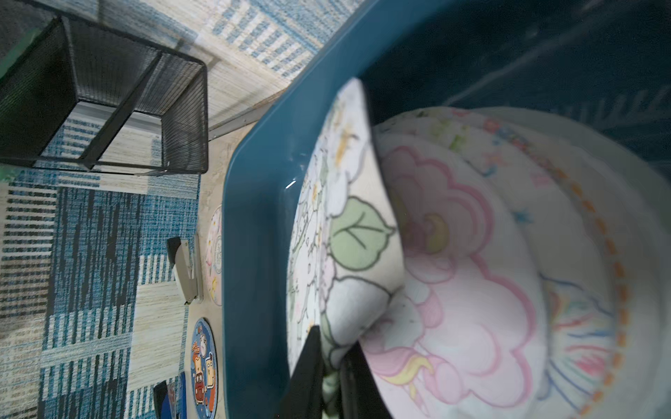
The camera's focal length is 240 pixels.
distance camera the point at (x=427, y=265)
Report lengths in centimeters.
=> roughly 12.1 cm
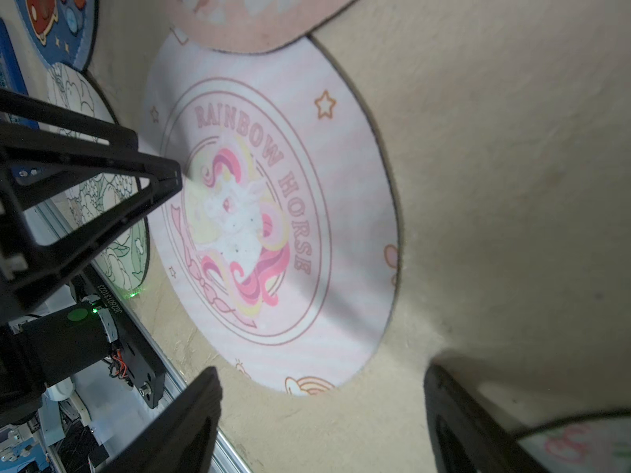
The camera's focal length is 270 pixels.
distance camera the pink Rainbow Horse coaster at pixel (x=276, y=213)
Report lengths in centimeters.
=> roughly 12.2 cm
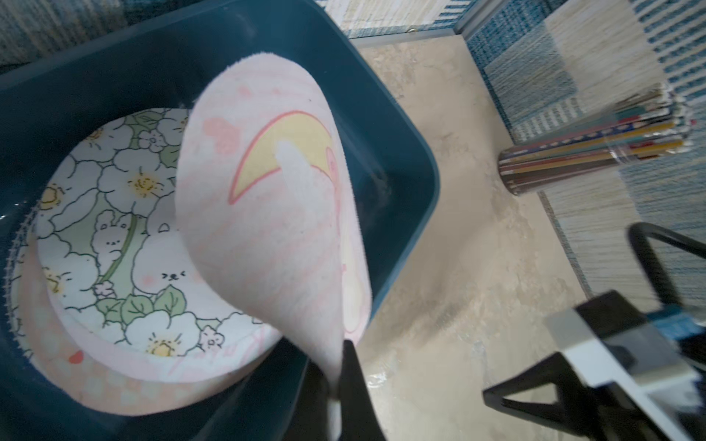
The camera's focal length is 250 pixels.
distance camera the yellow moon at pixel (x=263, y=153)
Report lengths in centimeters.
=> roughly 8.8 cm
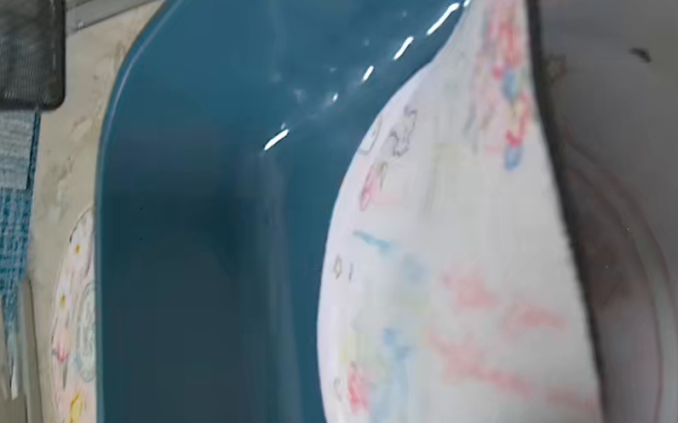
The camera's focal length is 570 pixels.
distance camera the teal storage box at pixel (x=187, y=327)
Report lengths in centimeters.
=> roughly 24.5 cm
